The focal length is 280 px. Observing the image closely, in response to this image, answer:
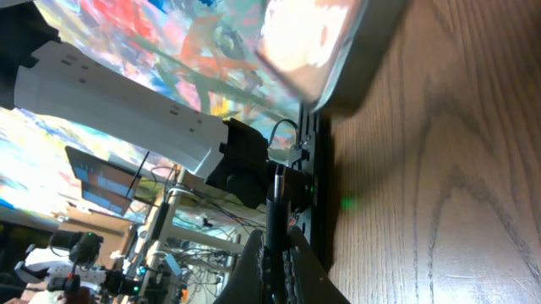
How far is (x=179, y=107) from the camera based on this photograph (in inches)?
11.99

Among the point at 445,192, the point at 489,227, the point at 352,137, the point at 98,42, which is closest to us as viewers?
the point at 489,227

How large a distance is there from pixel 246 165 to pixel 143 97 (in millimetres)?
133

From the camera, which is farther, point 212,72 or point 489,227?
point 212,72

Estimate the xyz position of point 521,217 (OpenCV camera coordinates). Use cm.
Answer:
(17.9, 4.7, 19.1)

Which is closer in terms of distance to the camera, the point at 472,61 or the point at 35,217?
the point at 472,61

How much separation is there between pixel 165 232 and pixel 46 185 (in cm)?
191.7

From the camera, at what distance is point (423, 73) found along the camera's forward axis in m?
0.318

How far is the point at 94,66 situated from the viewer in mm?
268

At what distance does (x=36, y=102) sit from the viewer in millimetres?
245

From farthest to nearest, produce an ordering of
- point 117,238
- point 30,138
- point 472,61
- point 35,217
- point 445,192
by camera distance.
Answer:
1. point 35,217
2. point 117,238
3. point 30,138
4. point 472,61
5. point 445,192

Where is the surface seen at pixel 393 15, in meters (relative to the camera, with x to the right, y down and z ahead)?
(0.190, -0.205, 0.412)

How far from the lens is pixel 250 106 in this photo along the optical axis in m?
1.160

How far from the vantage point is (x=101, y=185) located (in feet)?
6.181

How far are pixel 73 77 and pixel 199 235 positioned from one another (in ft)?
4.917

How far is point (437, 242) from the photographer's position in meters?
0.235

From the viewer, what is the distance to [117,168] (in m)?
1.674

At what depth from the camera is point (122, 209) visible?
2.192m

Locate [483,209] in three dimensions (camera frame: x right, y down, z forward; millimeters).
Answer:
(170, 46, 213)

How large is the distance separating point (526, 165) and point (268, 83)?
2.901 ft

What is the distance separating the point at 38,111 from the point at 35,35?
0.221 feet

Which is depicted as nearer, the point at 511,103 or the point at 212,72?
the point at 511,103

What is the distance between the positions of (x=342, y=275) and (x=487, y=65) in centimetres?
26.2
